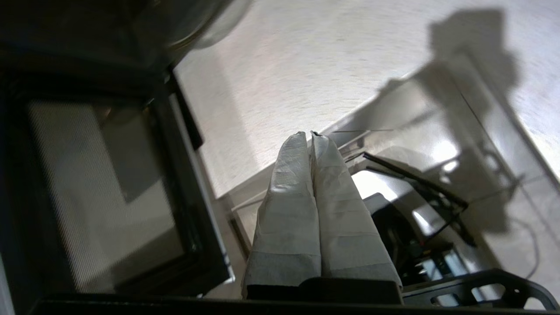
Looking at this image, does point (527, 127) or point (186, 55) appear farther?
point (186, 55)

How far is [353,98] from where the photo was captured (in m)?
0.351

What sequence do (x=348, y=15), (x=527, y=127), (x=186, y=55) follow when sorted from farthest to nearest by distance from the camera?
(x=186, y=55) → (x=348, y=15) → (x=527, y=127)

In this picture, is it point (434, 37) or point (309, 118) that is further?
point (309, 118)

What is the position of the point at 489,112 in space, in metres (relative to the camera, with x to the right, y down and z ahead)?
(0.219, -0.049, 0.292)

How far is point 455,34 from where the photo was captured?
291mm

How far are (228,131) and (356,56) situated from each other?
0.744ft

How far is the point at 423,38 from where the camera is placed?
0.306 meters

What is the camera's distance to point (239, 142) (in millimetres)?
450

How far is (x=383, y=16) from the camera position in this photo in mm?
325

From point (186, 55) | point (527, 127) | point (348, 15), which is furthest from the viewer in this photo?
point (186, 55)

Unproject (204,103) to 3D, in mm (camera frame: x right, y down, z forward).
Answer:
(-128, -94, 481)

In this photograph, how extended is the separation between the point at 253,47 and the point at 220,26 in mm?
76

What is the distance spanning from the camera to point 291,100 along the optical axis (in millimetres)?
396

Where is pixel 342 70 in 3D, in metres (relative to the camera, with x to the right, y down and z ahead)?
(0.079, -0.111, 0.355)

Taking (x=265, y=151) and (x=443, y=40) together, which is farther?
(x=265, y=151)

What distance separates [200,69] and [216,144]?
129 millimetres

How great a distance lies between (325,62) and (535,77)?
0.214 metres

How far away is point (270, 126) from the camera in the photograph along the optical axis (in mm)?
418

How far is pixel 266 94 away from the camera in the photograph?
41.6 cm

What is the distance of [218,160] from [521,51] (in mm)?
408

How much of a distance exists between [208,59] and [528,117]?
0.427 meters

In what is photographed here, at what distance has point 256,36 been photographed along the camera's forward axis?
16.34 inches
